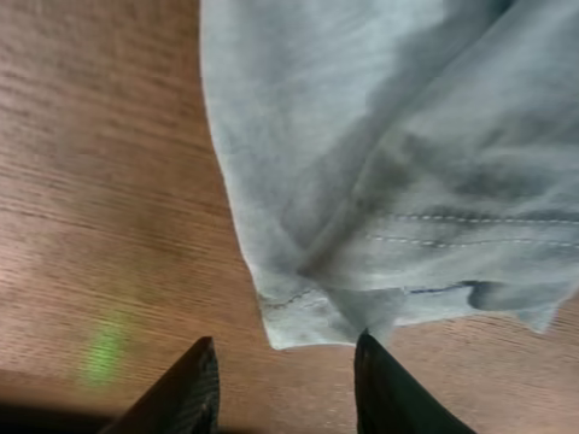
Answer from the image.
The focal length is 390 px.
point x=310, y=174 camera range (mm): 81
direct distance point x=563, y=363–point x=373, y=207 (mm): 123
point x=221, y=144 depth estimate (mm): 79
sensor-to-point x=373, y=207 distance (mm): 78
